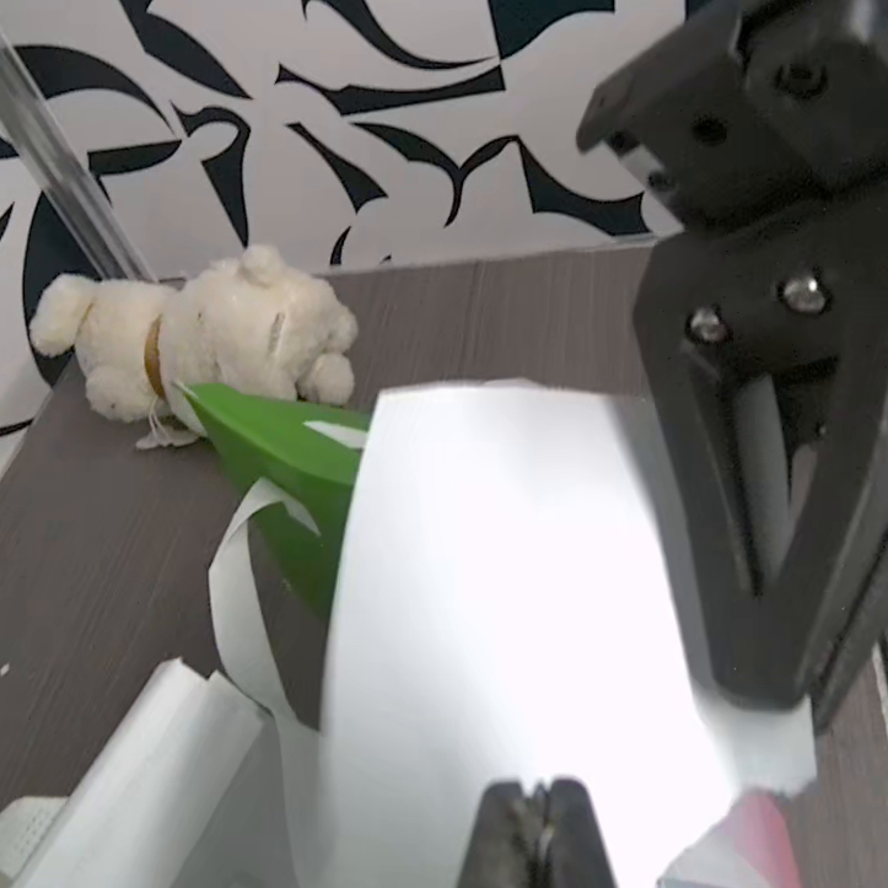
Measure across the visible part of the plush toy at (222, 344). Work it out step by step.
Real size: about 22.7 cm
Opposite edges: (80, 366), (355, 324)
Size in pixels = sqrt((355 - 80)^2 + (366 - 324)^2) = 278 px
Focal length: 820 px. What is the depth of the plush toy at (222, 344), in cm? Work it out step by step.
Distance from the camera = focal length * real size / size in pixels = 820 * 22.7 / 278 = 67.0 cm
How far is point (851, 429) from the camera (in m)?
0.123
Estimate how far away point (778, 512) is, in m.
0.137
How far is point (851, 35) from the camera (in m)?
0.116
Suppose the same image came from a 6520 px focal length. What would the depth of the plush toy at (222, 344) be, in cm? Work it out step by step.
Distance from the camera = focal length * real size / size in pixels = 6520 * 22.7 / 278 = 532.4 cm
